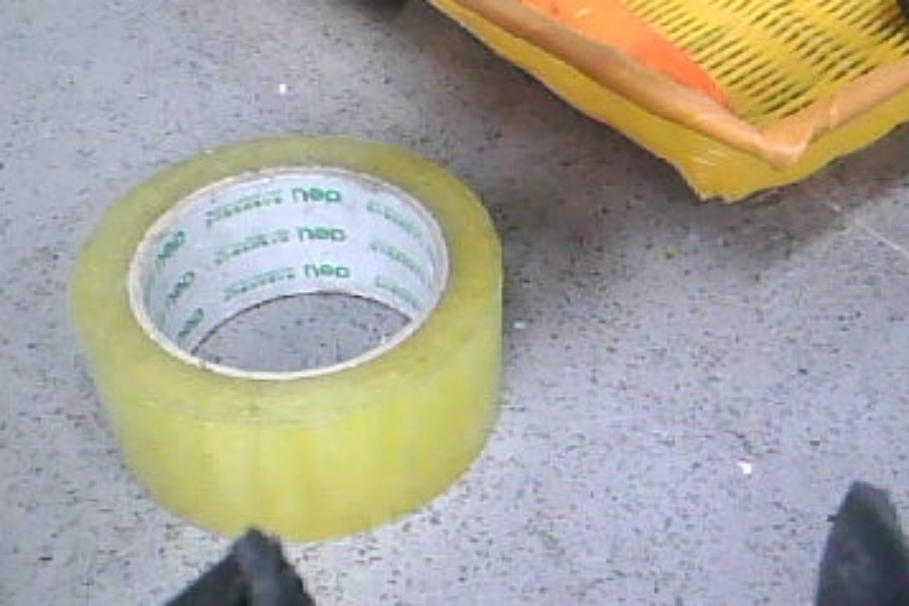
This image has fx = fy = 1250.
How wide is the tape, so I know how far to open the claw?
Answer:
4.1 inches.
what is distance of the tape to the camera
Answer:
12.0 inches.
